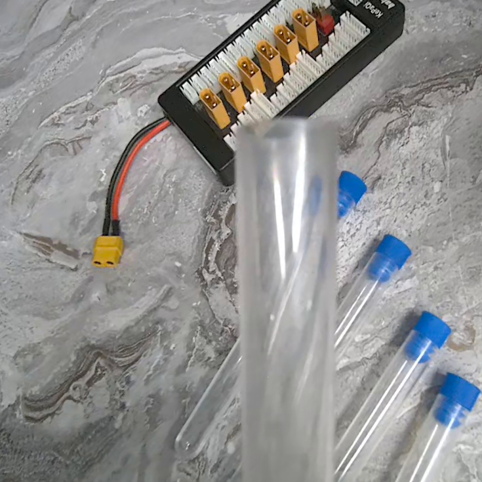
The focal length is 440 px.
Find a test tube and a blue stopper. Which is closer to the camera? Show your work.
Test tube: at (458, 393), depth: about 19.6 cm
Blue stopper: at (393, 251), depth: about 21.7 cm
Depths: 19.6 < 21.7
Answer: test tube
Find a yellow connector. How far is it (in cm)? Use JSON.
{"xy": [109, 246], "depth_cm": 25.1}
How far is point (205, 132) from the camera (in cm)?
25.3
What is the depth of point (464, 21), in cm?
26.5
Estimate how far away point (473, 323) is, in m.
0.214
